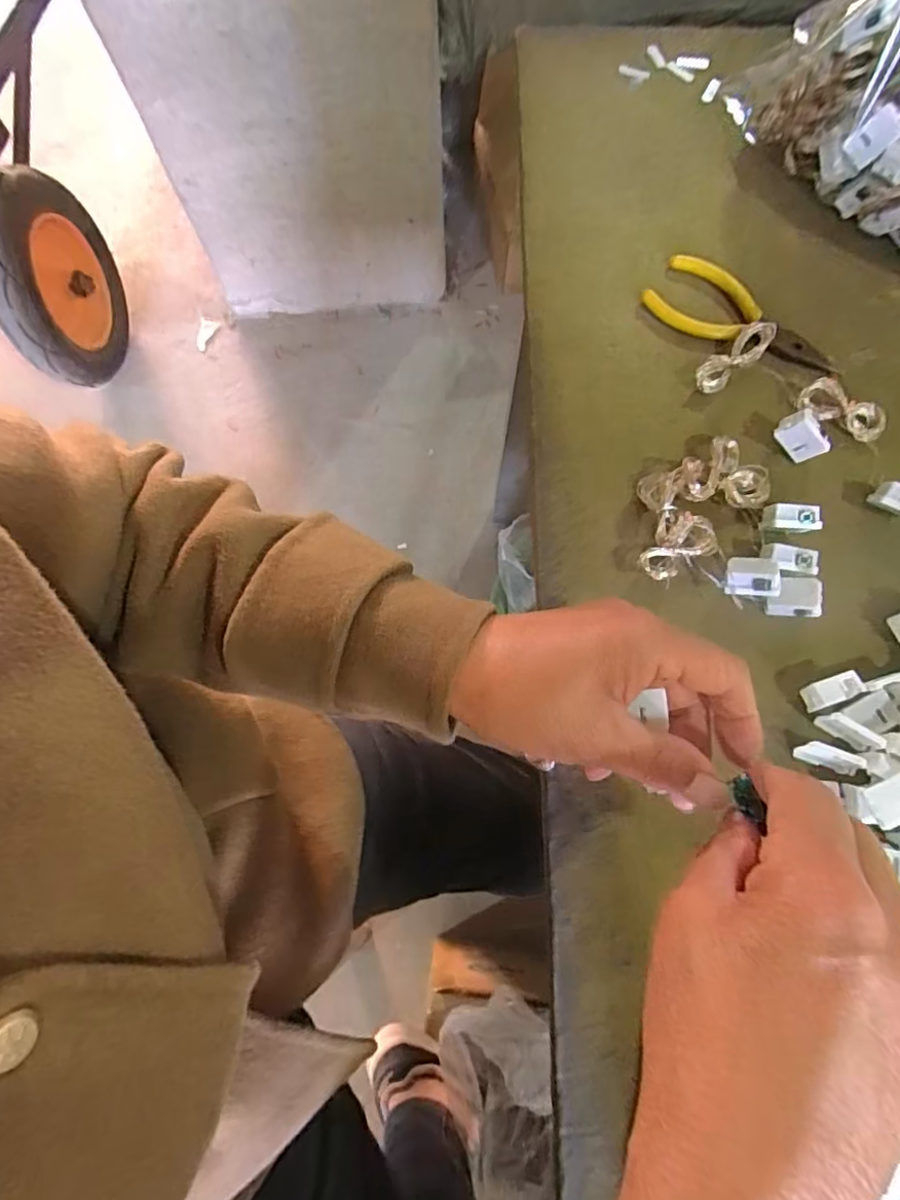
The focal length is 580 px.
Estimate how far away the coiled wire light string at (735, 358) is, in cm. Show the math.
Opposite edges: (697, 391), (774, 323)
Actual span across the line of sight ≈ 6.2 cm
Span in pixels = √((774 − 697)² + (391 − 323)²) = 103 px
Depth = focal length × actual span / span in pixels = 580 × 6.2 / 103 = 34.9 cm
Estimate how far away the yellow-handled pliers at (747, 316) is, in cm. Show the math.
Opposite edges: (639, 296), (829, 360)
Actual span across the line of sight ≈ 12.6 cm
Span in pixels = √((829 − 639)² + (360 − 296)²) = 200 px
Depth = focal length × actual span / span in pixels = 580 × 12.6 / 200 = 36.5 cm
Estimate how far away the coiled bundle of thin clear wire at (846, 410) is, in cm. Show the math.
Opposite edges: (804, 388), (882, 433)
Actual span across the line of sight ≈ 5.4 cm
Span in pixels = √((882 − 804)² + (433 − 388)²) = 90 px
Depth = focal length × actual span / span in pixels = 580 × 5.4 / 90 = 34.8 cm
